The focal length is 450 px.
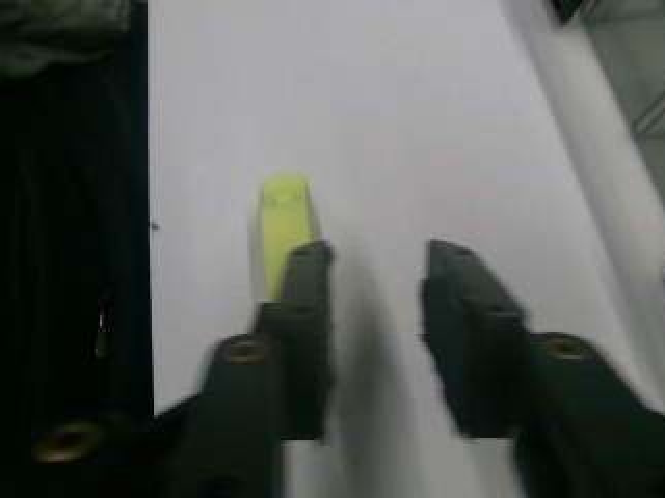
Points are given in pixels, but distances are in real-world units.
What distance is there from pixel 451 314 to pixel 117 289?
16.9 cm

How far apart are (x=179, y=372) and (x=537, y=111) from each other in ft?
0.45

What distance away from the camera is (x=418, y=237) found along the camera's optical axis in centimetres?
13.5

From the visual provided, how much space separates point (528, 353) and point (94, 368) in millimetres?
177

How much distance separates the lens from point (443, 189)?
139mm

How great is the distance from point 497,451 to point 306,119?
11.3 centimetres

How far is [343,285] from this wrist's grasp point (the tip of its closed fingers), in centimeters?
2.0

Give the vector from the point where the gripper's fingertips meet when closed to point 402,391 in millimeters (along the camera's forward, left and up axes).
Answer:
(8, -8, -31)

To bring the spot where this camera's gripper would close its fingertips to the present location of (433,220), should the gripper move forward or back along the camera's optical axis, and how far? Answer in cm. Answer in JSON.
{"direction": "forward", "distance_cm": 2.4}

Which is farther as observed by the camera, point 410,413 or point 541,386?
point 410,413

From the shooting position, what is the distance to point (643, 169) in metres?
0.14

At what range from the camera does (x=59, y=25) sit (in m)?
0.23

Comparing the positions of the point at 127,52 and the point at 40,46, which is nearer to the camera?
the point at 40,46

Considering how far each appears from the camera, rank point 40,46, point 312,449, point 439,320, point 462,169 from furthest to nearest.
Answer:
point 40,46 → point 462,169 → point 312,449 → point 439,320

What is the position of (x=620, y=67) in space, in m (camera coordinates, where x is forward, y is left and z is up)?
(0.142, -0.092, 0.058)

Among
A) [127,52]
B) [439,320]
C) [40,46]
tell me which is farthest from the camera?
[127,52]

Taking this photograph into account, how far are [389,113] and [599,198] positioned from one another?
0.07 metres

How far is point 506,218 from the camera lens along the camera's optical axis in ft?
0.44

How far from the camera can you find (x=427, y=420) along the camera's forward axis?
0.386 ft

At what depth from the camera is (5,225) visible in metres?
0.18

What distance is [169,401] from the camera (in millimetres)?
120

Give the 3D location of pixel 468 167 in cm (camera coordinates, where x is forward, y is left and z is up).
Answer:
(14.2, -4.3, 2.6)

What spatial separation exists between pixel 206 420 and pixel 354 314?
7.5 centimetres

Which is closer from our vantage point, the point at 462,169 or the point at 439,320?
the point at 439,320

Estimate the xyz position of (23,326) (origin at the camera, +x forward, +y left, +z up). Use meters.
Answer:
(0.167, 0.114, -0.029)

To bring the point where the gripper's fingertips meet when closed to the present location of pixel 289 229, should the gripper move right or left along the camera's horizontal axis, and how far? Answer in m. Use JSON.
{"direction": "left", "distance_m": 0.022}

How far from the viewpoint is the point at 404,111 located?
149mm
